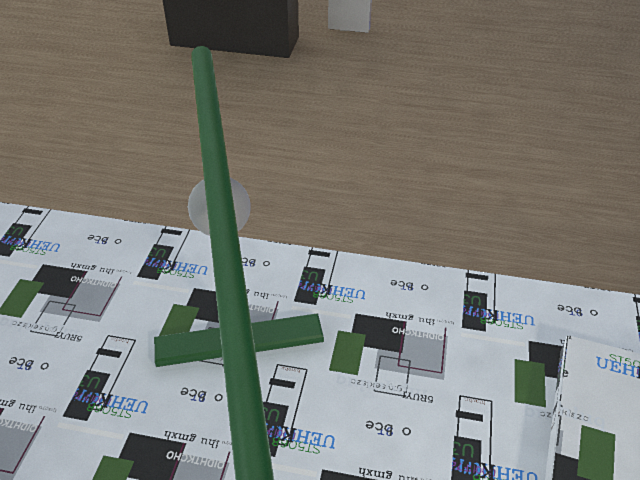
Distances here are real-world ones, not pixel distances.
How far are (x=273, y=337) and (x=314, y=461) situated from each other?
0.13 metres

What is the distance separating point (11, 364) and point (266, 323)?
24.3 cm

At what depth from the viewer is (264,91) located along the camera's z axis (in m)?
2.26

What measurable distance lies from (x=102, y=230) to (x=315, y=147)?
1.31 meters

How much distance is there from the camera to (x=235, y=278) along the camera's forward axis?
29.9 cm

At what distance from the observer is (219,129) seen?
381mm

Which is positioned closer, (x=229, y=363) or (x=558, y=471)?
(x=229, y=363)

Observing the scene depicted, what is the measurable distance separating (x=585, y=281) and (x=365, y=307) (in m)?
1.13

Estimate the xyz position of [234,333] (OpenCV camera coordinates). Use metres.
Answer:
(-0.035, 0.038, 0.277)

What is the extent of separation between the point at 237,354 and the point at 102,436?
1.247 feet

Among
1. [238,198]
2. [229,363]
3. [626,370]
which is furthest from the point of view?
[626,370]

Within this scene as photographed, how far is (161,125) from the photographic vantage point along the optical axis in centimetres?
211.9

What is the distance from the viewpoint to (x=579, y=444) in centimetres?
56.0

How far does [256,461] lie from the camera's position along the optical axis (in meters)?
0.24

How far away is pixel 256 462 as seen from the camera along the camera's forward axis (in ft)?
0.78

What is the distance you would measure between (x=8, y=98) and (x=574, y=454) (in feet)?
7.09

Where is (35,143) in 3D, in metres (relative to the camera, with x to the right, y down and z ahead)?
(-0.852, -0.289, 2.052)

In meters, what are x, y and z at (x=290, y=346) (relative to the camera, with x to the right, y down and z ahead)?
(-0.028, 0.102, 0.658)

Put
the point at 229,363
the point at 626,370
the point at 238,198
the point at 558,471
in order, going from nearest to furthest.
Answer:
the point at 229,363 → the point at 238,198 → the point at 558,471 → the point at 626,370

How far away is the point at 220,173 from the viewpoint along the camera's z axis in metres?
0.35

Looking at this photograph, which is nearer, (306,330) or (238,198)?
(238,198)

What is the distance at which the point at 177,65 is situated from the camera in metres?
2.37

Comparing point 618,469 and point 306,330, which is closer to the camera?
point 618,469
